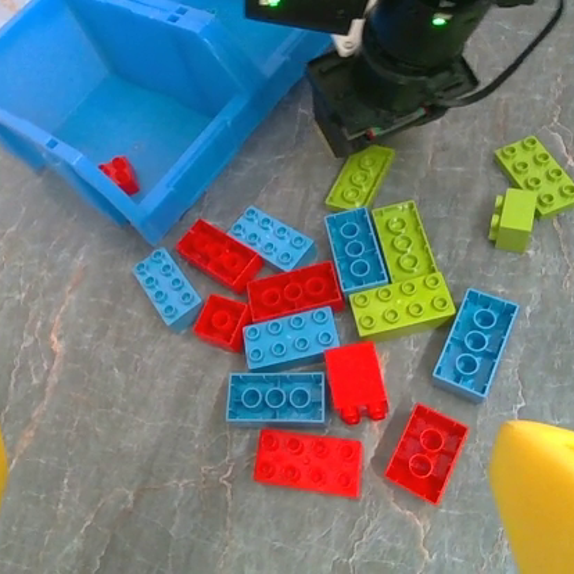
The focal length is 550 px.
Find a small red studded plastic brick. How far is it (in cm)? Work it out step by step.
Pixel: (320, 463)
Endpoints: (256, 455), (361, 470)
Apparent size = sqrt((361 - 256)**2 + (470 - 455)**2) = 106 px
Real size ~ 6.4 cm
Distance = focal length * real size / apparent size = 550 * 6.4 / 106 = 33.2 cm
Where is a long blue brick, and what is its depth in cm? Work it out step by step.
Pixel: (262, 399)
Endpoints: (275, 373), (275, 423)
Apparent size = 423 - 373 = 50 px
Real size ~ 3.2 cm
Distance = focal length * real size / apparent size = 550 * 3.2 / 50 = 35.2 cm
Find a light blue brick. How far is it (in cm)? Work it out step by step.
Pixel: (469, 362)
Endpoints: (456, 394), (492, 295)
Apparent size = sqrt((492 - 456)**2 + (394 - 295)**2) = 105 px
Real size ~ 6.8 cm
Distance = focal length * real size / apparent size = 550 * 6.8 / 105 = 35.6 cm
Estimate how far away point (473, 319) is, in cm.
34.1
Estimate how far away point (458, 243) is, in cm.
39.3
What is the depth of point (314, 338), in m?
0.367
